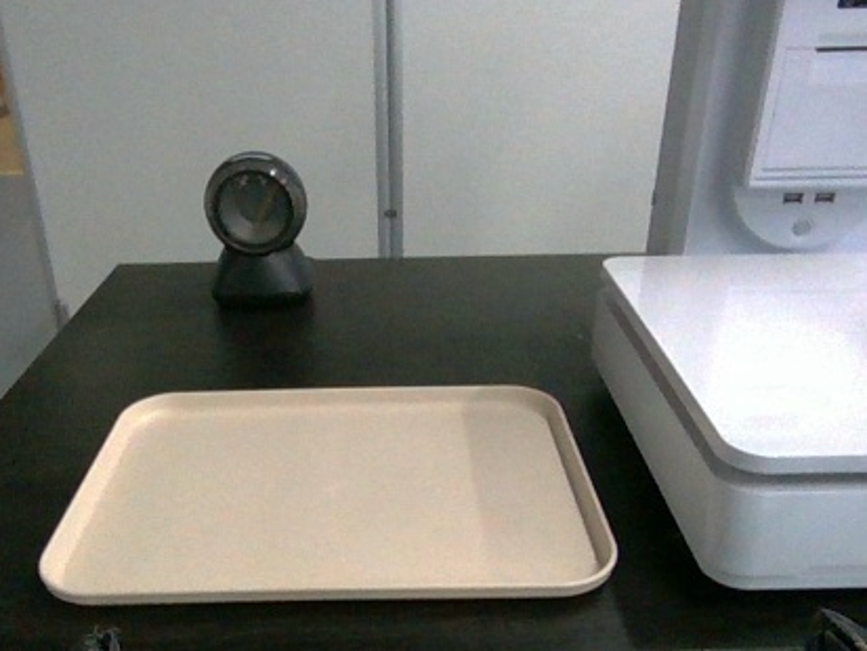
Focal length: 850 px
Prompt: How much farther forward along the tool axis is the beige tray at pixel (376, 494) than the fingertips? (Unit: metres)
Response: 0.35 m

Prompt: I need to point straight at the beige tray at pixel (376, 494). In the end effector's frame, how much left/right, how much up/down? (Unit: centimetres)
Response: left 1 cm / down 21 cm

